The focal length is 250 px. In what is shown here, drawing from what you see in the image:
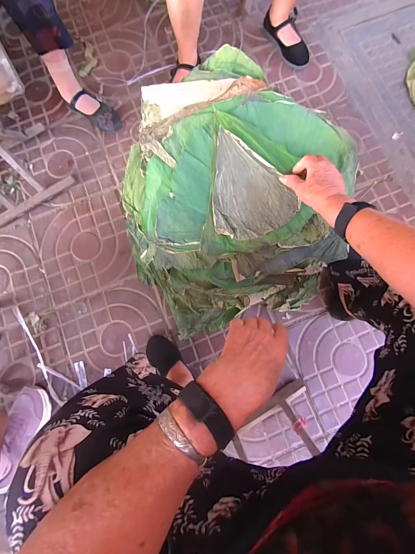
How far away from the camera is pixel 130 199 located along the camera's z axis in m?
0.56

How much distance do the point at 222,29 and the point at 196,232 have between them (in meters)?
0.93

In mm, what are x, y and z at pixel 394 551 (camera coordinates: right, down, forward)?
(133, 193, 179)

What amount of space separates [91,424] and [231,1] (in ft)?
4.60

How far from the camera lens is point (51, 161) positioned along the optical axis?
853 mm

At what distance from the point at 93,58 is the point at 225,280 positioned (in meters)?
1.00

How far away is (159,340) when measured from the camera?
2.478 feet

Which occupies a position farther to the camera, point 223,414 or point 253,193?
point 253,193

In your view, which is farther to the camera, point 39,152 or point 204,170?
point 39,152

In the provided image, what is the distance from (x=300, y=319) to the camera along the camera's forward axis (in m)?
0.75

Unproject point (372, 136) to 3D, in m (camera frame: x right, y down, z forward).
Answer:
(0.573, -0.490, 0.818)

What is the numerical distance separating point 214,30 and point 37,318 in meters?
1.20

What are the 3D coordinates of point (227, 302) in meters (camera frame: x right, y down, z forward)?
(0.060, 0.069, 0.698)

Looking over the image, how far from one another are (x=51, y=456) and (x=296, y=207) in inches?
20.94

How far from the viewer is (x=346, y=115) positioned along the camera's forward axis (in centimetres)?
82.1

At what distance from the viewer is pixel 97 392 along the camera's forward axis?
380mm

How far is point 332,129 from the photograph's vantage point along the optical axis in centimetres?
50.4

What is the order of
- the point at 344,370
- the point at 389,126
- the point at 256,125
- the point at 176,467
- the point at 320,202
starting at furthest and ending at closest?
the point at 389,126, the point at 344,370, the point at 256,125, the point at 320,202, the point at 176,467

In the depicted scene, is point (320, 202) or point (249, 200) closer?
point (320, 202)

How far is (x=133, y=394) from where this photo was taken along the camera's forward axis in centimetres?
39.4

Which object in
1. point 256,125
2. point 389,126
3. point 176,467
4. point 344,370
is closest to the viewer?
point 176,467

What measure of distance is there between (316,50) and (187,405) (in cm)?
121.8

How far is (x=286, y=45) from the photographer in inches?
32.58
